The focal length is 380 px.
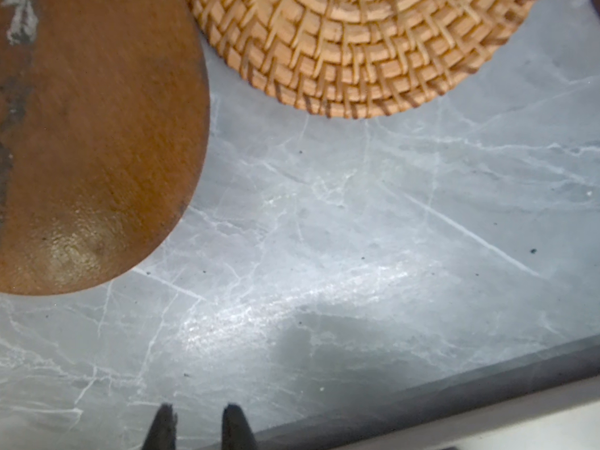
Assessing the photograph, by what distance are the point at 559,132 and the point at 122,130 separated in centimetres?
14.0

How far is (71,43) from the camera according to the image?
0.282ft

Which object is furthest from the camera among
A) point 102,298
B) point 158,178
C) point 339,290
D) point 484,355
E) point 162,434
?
point 484,355

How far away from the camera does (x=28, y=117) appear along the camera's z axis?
0.089m

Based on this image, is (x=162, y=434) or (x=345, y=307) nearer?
(x=162, y=434)

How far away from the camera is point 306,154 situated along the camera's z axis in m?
0.128

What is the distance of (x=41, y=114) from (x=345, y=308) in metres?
0.121

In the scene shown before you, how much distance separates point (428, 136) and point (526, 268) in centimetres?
6.6

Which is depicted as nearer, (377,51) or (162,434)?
(162,434)

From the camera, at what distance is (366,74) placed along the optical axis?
11.8 centimetres

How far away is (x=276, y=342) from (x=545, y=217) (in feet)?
0.341

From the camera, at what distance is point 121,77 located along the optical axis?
0.093 m

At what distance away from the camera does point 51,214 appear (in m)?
0.100

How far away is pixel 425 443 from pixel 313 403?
0.143 feet

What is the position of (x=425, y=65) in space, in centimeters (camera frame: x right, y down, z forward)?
(3.4, -4.4, 12.2)

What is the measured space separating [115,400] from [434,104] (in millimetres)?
154

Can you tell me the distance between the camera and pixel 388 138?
13.4 centimetres

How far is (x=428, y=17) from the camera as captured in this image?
0.117 m

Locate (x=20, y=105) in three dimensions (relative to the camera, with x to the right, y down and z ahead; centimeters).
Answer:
(-7.5, -3.0, 8.7)

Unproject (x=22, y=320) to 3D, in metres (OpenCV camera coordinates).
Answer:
(-0.100, 0.033, 0.121)

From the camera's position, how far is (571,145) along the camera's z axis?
15.3cm

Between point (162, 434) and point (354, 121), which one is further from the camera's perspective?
point (354, 121)

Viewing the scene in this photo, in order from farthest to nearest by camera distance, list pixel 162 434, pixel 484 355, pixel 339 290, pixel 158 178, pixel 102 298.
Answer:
pixel 484 355, pixel 339 290, pixel 102 298, pixel 158 178, pixel 162 434
